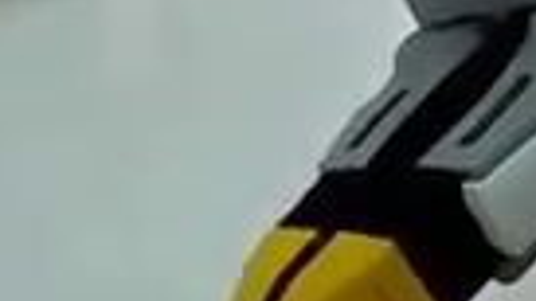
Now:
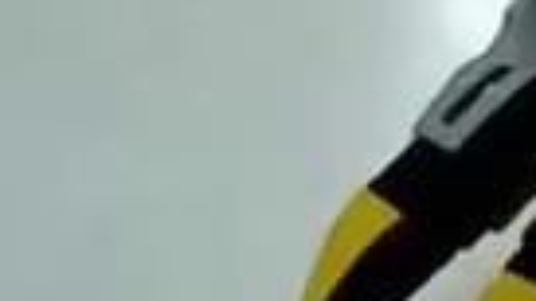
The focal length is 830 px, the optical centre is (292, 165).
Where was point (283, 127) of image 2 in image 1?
[241, 160]
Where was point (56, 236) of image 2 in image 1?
[41, 266]
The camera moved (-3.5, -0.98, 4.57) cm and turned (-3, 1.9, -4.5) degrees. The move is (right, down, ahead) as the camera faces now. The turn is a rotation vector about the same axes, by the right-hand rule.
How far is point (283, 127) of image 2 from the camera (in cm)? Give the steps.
In image 1: (241, 160)
Lens distortion: small
With the camera's turn undone = (241, 160) rotated by (3, -1.9, 4.5) degrees = (215, 111)
Parallax in x = 215 − 283 = -68 px
Pixels from centre = 215 − 292 = -77 px
Depth = (focal length × move right − pixels from centre × move ahead) / parallax = (830 × (-3.5) − (-77) × 4.57) / (-68) = (-2905 − (-351.89)) / (-68) = -2553.11 / (-68) = 37.5 cm
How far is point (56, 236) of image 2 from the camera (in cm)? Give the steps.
In image 1: (41, 266)
Lens distortion: too large to triangulate
Depth ≈ 30.2 cm
